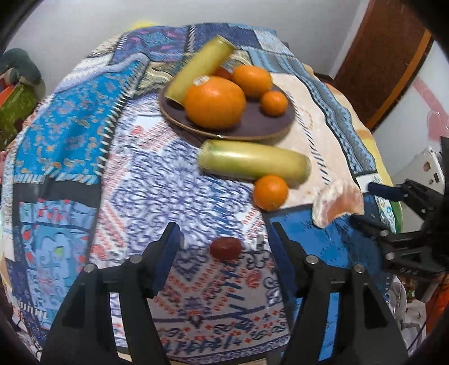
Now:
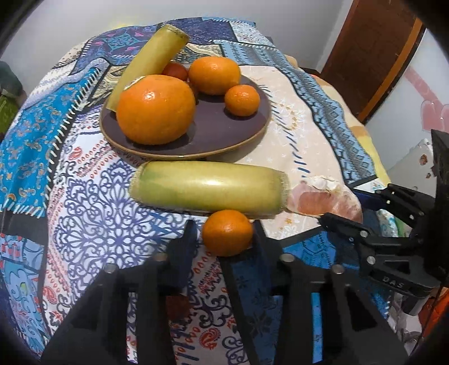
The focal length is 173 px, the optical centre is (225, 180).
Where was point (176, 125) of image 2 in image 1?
[234, 116]
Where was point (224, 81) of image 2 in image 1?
[260, 87]
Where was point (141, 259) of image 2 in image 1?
[202, 213]
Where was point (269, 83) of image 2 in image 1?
[291, 90]
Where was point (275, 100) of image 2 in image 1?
[296, 104]
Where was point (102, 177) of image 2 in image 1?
[165, 151]
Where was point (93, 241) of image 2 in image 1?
[157, 199]
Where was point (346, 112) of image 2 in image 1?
[354, 117]
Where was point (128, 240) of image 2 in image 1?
[190, 199]
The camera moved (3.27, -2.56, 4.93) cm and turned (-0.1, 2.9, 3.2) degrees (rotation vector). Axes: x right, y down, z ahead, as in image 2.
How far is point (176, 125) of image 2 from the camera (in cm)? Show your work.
In image 1: (234, 116)
Lens distortion: too large to triangulate
Depth by eye ≈ 11.7 cm
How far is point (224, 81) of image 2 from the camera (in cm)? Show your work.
In image 1: (260, 87)
Lens distortion: too large to triangulate
Depth by eye ≈ 16.9 cm
